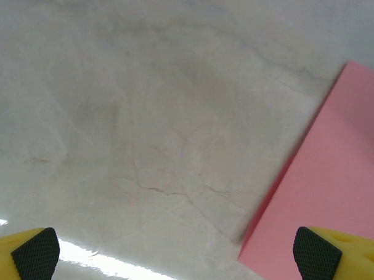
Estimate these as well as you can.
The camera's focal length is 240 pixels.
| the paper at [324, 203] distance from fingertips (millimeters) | 184 |
